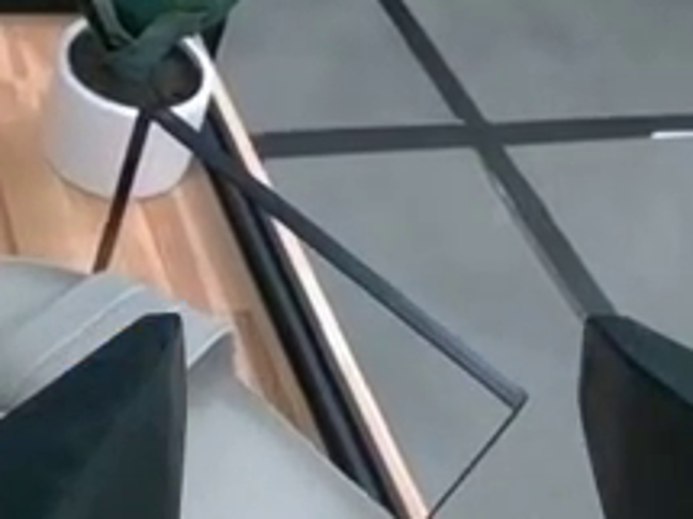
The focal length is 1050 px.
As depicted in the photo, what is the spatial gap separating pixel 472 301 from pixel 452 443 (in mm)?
320

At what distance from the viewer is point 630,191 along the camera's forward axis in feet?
7.746

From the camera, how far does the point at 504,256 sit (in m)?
2.081

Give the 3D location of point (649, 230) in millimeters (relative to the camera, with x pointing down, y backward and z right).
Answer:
(-66, -2283, 647)

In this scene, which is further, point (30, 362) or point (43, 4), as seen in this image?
point (43, 4)

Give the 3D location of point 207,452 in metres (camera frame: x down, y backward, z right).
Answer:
(0.086, -0.480, -0.063)

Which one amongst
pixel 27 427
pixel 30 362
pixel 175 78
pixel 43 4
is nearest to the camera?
pixel 27 427

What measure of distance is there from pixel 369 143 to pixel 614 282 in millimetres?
567

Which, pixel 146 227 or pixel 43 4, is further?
pixel 43 4

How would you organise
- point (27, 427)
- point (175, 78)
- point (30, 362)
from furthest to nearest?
1. point (175, 78)
2. point (30, 362)
3. point (27, 427)

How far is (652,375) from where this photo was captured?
95mm

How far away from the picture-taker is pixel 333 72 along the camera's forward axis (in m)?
2.306

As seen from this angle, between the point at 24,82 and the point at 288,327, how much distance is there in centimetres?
25.5

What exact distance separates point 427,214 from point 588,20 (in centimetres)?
102.6

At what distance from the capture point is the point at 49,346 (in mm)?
453

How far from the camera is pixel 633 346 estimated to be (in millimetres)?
100

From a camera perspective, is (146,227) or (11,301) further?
(146,227)

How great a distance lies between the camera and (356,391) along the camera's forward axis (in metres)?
0.601

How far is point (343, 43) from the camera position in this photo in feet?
7.842

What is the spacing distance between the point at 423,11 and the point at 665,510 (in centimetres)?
258.7

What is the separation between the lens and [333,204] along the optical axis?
6.649 ft

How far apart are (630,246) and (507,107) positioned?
0.436 m

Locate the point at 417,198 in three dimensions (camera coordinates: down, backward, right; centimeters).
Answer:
(-12.6, -211.7, 13.9)
